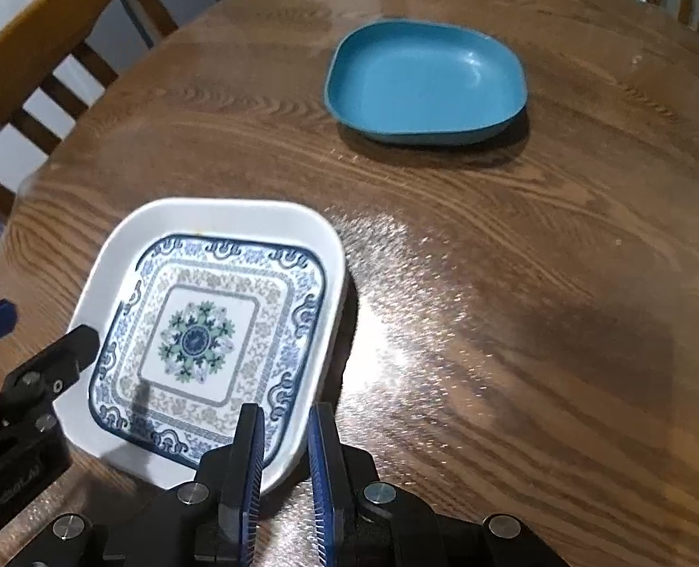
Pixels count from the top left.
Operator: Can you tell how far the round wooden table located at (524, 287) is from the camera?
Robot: Depth: 19.5 centimetres.
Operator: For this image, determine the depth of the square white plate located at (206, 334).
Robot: Roughly 19.6 centimetres.
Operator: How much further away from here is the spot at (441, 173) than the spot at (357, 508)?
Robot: The gap is 16.0 centimetres.
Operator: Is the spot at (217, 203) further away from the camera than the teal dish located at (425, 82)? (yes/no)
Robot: No.
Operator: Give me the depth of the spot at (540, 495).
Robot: It's roughly 15.0 centimetres from the lens.
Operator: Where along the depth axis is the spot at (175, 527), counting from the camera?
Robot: Somewhere near 5.9 centimetres.
